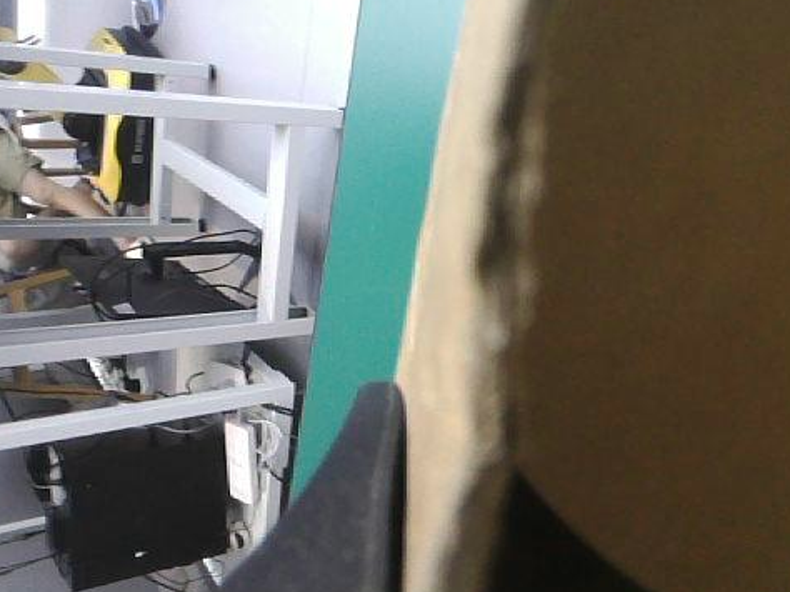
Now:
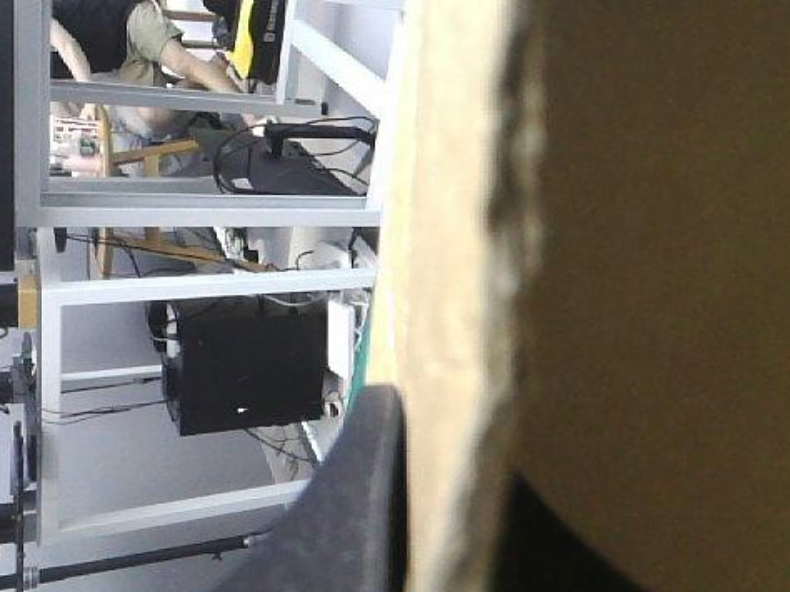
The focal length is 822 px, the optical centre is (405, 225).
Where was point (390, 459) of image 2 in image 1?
on the gripper
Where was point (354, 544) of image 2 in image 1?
on the gripper
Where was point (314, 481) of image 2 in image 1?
on the gripper
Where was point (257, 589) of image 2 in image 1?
on the gripper
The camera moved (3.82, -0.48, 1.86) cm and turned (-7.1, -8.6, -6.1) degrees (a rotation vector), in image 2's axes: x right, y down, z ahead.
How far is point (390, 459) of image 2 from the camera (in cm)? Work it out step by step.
Same point in image 1: it moves with the camera, so can't triangulate
Estimated depth ~ 9.3 cm
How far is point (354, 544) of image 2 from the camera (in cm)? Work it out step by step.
Same point in image 1: it moves with the camera, so can't triangulate
Estimated depth ~ 7.6 cm
